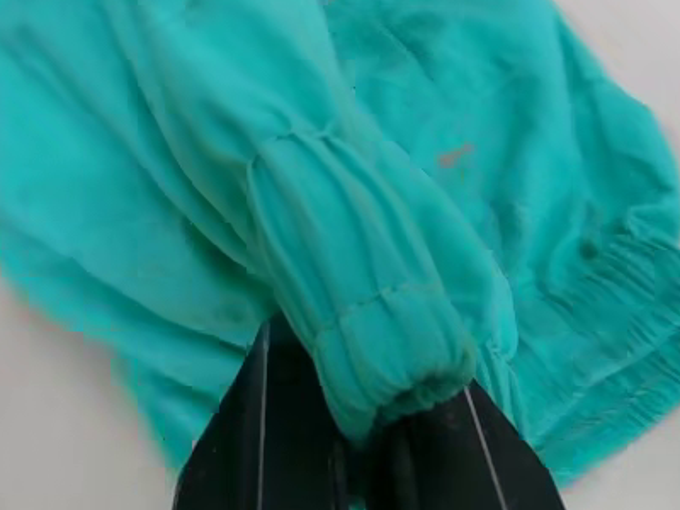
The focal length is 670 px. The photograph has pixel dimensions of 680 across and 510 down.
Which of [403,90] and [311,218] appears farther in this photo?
[403,90]

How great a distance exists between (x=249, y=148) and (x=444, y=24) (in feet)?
0.485

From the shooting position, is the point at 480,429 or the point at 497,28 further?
the point at 497,28

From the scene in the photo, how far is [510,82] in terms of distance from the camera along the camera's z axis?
7.66 inches

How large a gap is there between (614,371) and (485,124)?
7.5 centimetres

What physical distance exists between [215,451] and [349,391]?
1.4 cm

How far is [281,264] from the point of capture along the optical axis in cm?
7.1

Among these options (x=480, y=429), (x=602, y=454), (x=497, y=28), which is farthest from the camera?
(x=497, y=28)

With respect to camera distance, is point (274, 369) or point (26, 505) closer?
point (274, 369)

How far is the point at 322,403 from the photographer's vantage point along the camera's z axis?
64mm

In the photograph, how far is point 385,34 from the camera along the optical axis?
21.8 cm

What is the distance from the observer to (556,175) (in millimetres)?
177

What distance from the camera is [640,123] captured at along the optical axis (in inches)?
7.36

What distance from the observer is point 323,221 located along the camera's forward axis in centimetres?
7.0

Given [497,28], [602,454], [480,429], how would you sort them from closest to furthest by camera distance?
1. [480,429]
2. [602,454]
3. [497,28]

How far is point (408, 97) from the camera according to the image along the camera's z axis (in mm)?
200

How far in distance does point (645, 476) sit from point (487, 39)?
128 millimetres

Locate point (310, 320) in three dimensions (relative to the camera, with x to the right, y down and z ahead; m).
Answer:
(-0.003, 0.007, 0.068)

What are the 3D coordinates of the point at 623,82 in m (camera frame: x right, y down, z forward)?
(0.097, -0.060, 0.234)

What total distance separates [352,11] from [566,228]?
110 mm

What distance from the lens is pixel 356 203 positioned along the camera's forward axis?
72 mm

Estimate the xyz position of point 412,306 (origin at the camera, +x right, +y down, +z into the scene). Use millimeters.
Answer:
(7, 5, 66)

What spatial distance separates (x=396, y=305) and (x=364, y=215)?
0.011 metres
